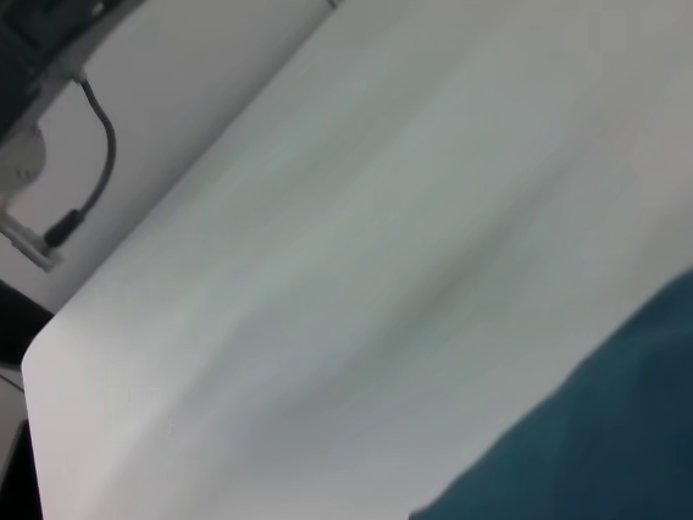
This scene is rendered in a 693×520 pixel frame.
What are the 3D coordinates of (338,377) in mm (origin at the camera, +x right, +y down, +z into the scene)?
(-4, 58, 364)

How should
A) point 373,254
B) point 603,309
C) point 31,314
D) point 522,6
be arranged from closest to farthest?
point 603,309, point 373,254, point 522,6, point 31,314

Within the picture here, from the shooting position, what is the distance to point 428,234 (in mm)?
388

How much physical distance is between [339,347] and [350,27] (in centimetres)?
36.1

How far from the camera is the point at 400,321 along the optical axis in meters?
0.360

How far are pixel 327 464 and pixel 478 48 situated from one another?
0.937ft

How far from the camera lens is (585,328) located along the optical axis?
28.5 cm

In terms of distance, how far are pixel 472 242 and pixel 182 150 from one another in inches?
16.03

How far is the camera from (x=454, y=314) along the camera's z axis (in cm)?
33.8

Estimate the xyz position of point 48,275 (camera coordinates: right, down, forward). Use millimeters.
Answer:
(-274, 14, 680)

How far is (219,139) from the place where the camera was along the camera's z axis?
0.680 metres

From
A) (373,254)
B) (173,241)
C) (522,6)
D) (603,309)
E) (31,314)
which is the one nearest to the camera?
(603,309)

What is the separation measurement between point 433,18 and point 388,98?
3.15 inches

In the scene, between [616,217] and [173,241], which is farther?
[173,241]

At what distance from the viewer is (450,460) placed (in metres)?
0.289

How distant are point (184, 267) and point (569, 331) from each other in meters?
0.342

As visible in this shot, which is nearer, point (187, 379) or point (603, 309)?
point (603, 309)

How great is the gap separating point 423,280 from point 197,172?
0.357 meters

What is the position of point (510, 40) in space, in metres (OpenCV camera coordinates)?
(0.100, -0.134, 0.458)

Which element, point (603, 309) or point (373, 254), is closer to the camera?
point (603, 309)

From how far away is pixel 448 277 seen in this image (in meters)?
0.357

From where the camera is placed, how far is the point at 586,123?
36.4cm

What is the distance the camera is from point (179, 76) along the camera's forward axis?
66.9cm
